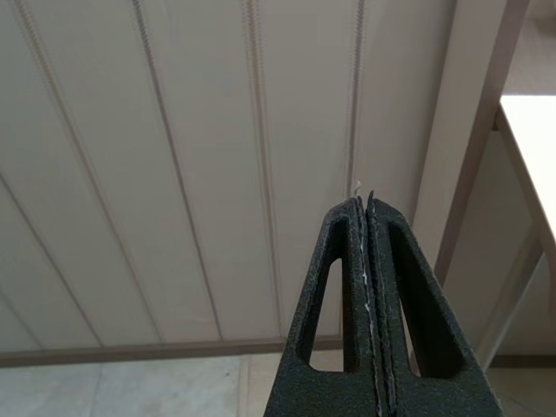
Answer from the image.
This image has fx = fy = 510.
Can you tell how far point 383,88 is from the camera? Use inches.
around 25.6 inches
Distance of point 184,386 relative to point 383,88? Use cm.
around 75.9 centimeters
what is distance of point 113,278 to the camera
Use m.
around 0.997 meters
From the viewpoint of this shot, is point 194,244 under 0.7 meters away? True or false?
false
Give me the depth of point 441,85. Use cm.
around 63.2 centimeters
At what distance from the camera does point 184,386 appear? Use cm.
around 107.7 centimeters
